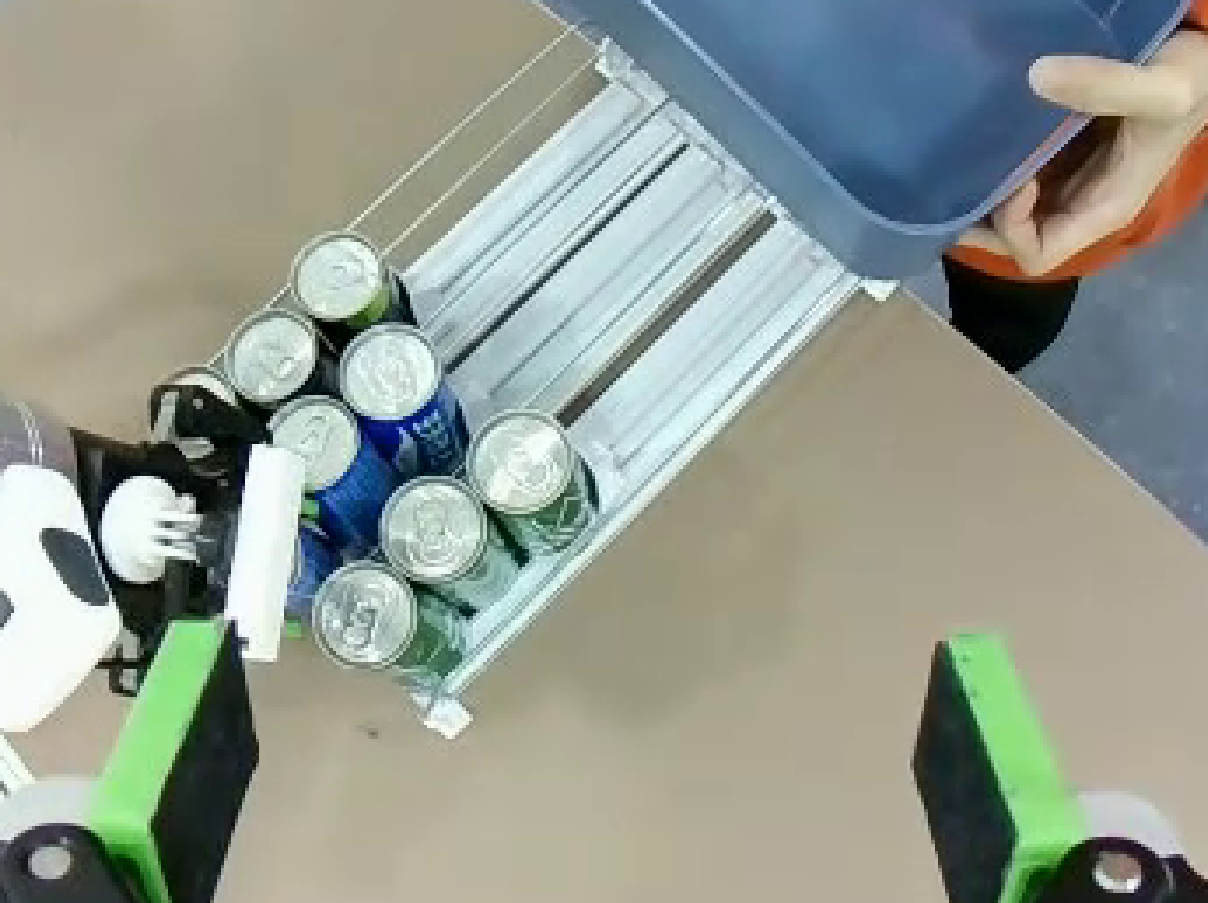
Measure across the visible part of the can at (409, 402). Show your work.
Real size ≈ 4.3 cm
Opposite edges: (365, 425), (443, 386)
Apparent size = √((443 - 365)² + (425 - 386)²) = 87 px
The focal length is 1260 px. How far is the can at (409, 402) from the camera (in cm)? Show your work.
Distance = focal length · real size / apparent size = 1260 · 4.3 / 87 = 62.3 cm
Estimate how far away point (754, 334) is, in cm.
74.6
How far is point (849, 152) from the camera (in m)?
0.570
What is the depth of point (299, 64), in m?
0.863
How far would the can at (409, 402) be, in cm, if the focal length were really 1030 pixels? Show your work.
Distance = focal length · real size / apparent size = 1030 · 4.3 / 87 = 50.9 cm
